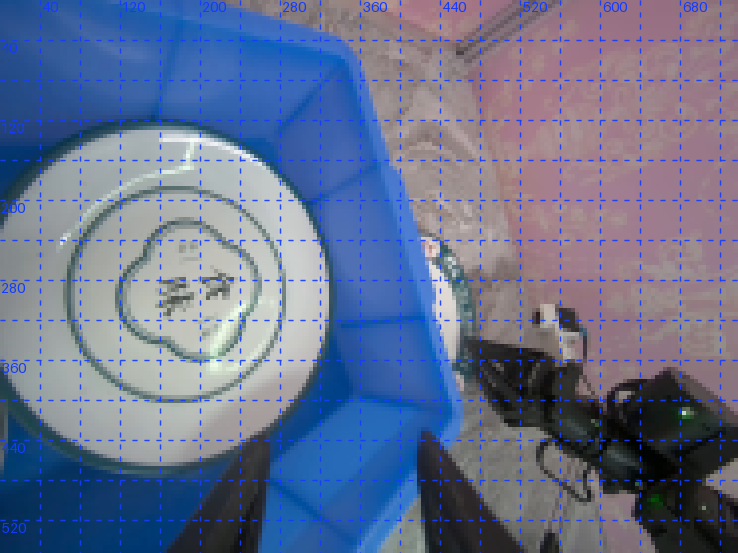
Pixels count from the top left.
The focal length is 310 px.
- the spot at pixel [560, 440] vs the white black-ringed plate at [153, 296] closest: The white black-ringed plate at [153, 296].
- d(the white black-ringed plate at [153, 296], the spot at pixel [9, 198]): 68 millimetres.
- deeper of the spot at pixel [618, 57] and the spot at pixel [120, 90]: The spot at pixel [618, 57].
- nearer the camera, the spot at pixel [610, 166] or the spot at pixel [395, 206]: The spot at pixel [395, 206].
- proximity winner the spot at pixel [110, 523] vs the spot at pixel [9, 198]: The spot at pixel [9, 198].
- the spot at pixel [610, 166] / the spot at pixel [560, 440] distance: 413 millimetres.
